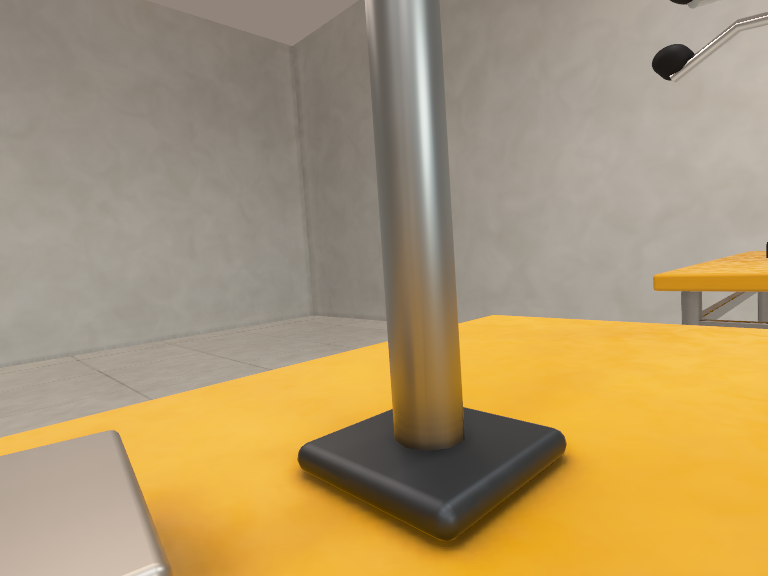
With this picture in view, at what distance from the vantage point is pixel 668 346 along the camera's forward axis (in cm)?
44.5

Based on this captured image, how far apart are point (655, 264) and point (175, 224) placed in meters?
5.248

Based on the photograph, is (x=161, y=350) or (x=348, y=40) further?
(x=348, y=40)

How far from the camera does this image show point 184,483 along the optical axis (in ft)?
0.748

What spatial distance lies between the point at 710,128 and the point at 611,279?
131.3cm

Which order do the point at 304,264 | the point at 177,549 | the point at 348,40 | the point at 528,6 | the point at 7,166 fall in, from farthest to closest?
the point at 304,264, the point at 348,40, the point at 7,166, the point at 528,6, the point at 177,549

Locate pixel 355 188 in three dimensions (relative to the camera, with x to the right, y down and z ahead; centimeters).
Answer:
(-38.6, -134.7, 617.6)

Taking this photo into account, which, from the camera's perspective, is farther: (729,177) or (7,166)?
(7,166)

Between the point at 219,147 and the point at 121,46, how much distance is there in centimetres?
149.0

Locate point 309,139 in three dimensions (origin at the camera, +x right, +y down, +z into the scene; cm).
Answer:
(-111.2, -221.6, 680.8)

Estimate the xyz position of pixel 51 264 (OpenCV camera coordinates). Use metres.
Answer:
(-3.525, -0.249, 4.837)

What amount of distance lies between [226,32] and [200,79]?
32.47 inches

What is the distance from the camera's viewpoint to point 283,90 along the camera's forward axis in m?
6.784

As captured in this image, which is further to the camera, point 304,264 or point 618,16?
point 304,264

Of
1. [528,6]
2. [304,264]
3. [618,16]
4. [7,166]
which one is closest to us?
[618,16]

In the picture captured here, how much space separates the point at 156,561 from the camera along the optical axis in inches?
4.14

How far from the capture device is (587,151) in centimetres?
396.3

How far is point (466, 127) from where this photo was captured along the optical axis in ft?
15.818

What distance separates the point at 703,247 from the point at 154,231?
5617 mm

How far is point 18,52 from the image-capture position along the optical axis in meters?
4.642

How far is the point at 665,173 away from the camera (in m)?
3.559

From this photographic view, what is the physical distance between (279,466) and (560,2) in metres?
4.848

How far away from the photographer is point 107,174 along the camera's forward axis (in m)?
5.196
